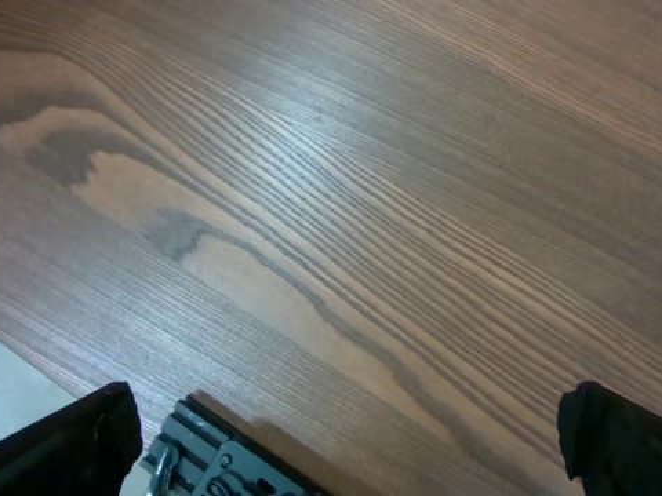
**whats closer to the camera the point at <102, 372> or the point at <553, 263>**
The point at <553, 263>.

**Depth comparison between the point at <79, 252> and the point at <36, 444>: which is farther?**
The point at <79, 252>.

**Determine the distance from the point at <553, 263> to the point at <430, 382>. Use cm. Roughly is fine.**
13 cm.

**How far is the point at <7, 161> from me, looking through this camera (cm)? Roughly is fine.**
42 cm.

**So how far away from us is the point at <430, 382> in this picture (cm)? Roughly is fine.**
34 cm.

